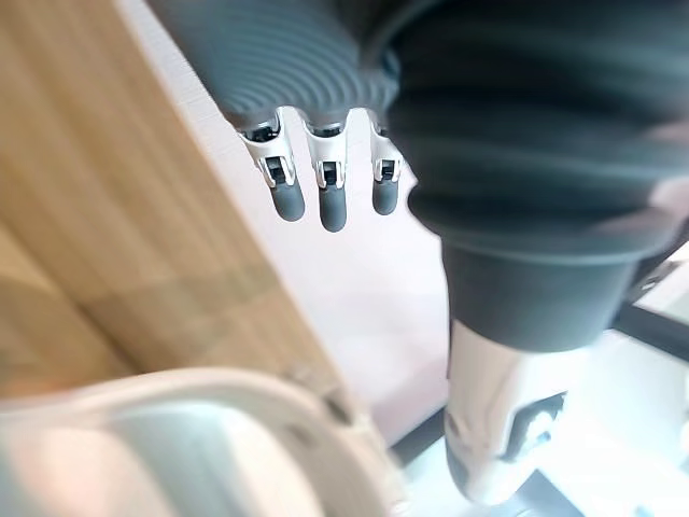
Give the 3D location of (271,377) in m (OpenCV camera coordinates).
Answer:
(-0.034, 0.046, 0.135)

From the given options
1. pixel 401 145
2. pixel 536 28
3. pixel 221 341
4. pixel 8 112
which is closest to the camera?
pixel 536 28

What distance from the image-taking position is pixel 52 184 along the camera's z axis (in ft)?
0.298

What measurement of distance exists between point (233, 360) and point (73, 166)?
0.081m

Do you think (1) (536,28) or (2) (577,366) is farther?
(2) (577,366)

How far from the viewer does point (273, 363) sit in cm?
13.6

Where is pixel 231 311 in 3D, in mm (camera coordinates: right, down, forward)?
(-46, 17, 123)

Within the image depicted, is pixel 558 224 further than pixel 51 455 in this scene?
No

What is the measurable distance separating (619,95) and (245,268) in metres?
0.112

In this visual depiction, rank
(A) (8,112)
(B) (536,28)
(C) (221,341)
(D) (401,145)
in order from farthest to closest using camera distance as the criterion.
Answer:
(C) (221,341), (A) (8,112), (D) (401,145), (B) (536,28)

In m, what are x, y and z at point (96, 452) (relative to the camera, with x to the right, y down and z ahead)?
(-0.082, 0.059, 0.103)

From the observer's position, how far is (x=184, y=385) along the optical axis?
11.2cm

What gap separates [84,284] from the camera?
0.327ft

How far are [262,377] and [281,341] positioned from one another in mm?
16

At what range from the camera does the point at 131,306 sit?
0.107 m

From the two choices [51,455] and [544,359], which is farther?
[51,455]

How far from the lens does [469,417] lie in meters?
0.083

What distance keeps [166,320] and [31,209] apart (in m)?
0.048

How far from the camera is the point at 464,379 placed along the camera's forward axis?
0.257 feet

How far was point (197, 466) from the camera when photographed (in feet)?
0.405

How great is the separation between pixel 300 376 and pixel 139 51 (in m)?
0.127

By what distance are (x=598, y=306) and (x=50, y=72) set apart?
0.460ft

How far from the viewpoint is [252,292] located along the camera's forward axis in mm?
125
